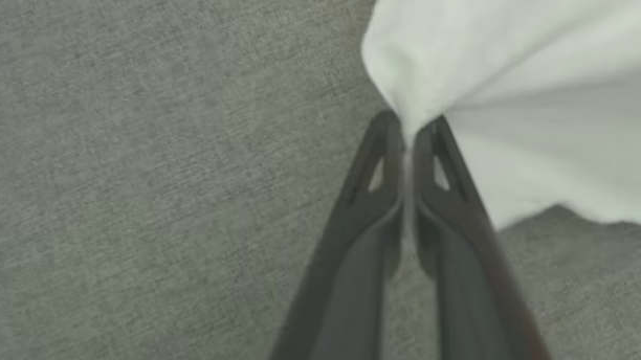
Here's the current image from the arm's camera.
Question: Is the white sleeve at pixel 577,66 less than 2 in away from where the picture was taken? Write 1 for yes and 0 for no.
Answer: 0

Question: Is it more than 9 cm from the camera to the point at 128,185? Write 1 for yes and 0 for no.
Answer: 1

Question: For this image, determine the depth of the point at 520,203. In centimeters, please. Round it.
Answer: approx. 14 cm

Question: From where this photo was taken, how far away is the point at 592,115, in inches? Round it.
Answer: approx. 5 in

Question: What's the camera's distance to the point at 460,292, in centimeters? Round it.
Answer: approx. 7 cm

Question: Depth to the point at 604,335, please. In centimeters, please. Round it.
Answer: approx. 15 cm

